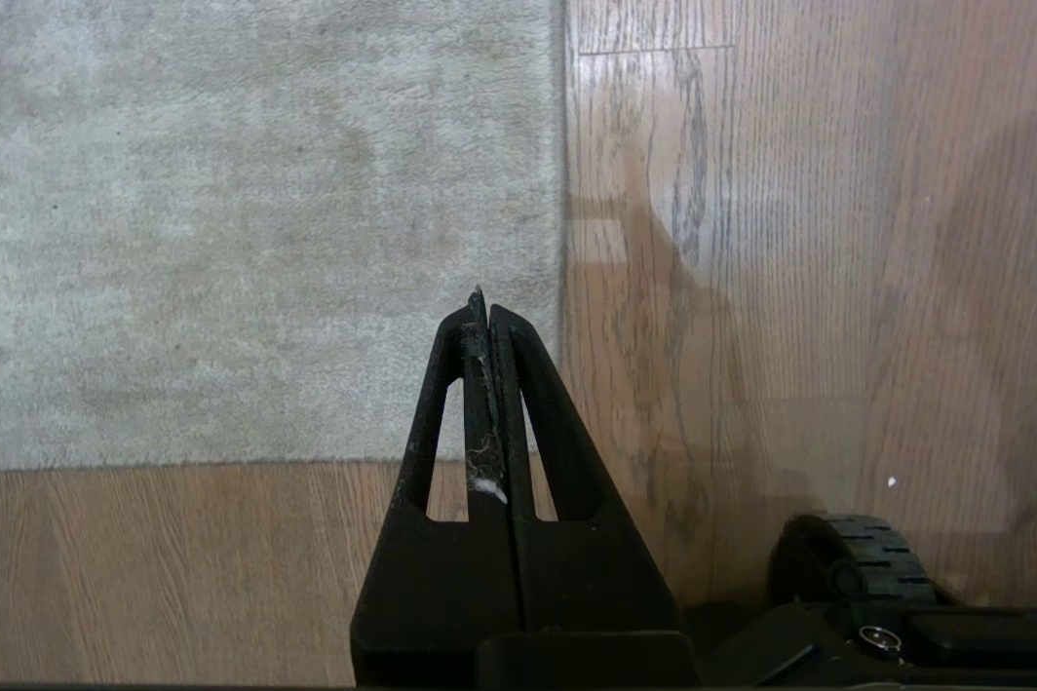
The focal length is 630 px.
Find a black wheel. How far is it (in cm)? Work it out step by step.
Position in the image: (843, 558)
Edges: (770, 561), (917, 559)
Size in the image = sqrt((917 - 770)^2 + (561 - 559)^2) = 147 px
Physical size: about 12.4 cm
Depth = focal length * physical size / size in the image = 630 * 12.4 / 147 = 53.1 cm
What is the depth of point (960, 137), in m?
0.51
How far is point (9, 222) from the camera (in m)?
0.55
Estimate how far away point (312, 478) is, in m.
0.59
